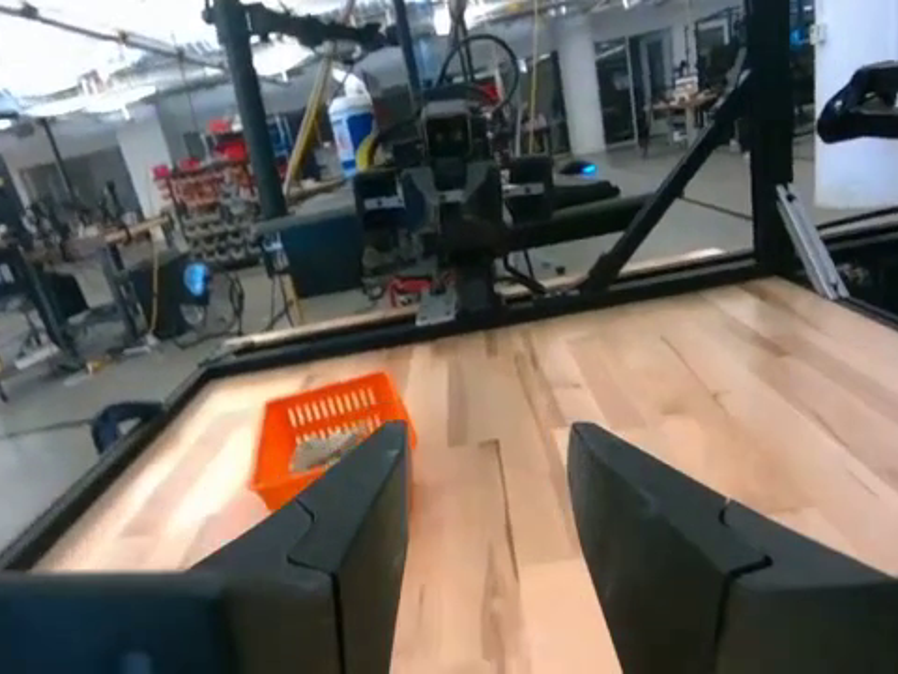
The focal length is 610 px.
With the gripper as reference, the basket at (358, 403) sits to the left.
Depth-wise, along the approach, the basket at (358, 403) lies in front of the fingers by 14.1 inches.
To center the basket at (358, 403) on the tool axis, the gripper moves 3.0 inches left and 6.4 inches down.
